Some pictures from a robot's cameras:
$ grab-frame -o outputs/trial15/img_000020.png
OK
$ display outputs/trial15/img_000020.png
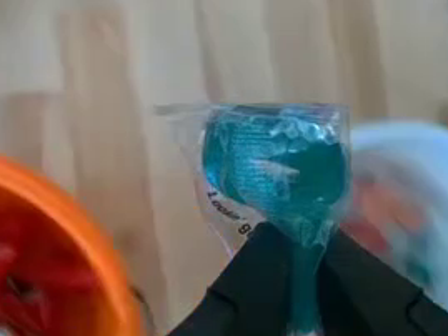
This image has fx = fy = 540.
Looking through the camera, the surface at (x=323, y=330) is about 0.09 metres away.
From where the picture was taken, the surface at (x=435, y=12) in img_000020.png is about 0.38 metres away.
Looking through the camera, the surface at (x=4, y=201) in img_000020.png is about 0.27 metres away.
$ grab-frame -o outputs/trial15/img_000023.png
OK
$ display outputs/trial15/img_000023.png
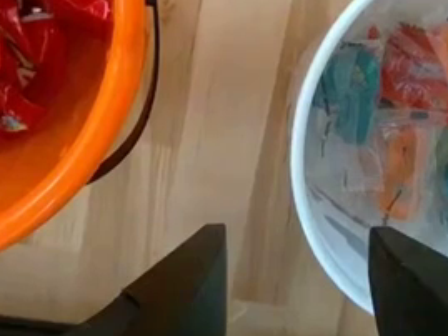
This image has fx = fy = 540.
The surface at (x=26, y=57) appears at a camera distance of 0.23 metres.
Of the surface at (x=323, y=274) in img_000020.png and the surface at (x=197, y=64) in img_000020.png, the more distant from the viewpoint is the surface at (x=197, y=64) in img_000020.png.
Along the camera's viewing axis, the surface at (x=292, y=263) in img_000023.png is 0.32 metres out.
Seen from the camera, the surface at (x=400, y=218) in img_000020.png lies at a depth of 0.30 metres.
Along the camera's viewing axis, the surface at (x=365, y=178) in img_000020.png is 0.31 metres out.
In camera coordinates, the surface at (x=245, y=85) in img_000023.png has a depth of 0.29 metres.
